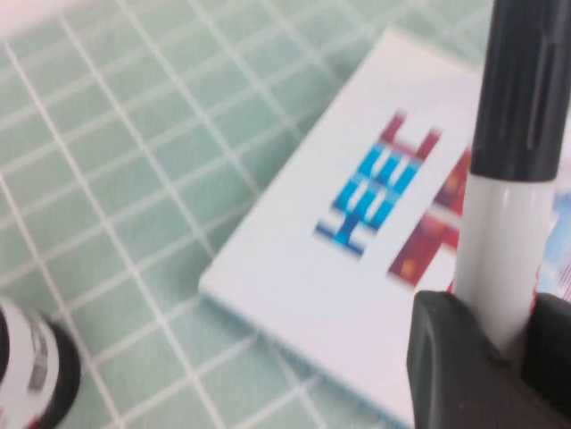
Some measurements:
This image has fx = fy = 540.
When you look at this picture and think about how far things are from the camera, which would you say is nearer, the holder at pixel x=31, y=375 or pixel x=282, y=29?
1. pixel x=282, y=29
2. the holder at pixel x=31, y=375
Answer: 2
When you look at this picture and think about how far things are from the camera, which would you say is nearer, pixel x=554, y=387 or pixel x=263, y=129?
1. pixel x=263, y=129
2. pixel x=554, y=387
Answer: 2
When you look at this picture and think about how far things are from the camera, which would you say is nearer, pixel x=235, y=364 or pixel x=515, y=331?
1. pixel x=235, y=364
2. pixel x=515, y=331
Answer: 2
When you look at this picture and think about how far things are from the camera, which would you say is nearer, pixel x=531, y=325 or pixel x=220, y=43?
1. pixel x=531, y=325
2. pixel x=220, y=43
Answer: 1
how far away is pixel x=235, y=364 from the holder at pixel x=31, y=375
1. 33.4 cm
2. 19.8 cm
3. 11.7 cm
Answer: 3
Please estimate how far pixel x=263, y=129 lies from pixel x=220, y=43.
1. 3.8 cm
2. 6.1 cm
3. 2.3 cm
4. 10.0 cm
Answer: 4
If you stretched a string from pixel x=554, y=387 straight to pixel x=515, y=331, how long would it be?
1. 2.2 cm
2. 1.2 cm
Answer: 2
